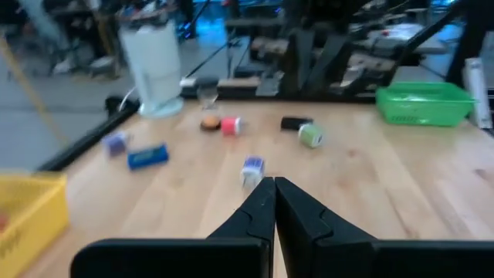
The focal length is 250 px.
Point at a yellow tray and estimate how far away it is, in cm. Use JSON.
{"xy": [29, 190], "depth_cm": 29.3}
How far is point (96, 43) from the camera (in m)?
3.557
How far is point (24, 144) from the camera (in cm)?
211.4
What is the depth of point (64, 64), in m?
3.656
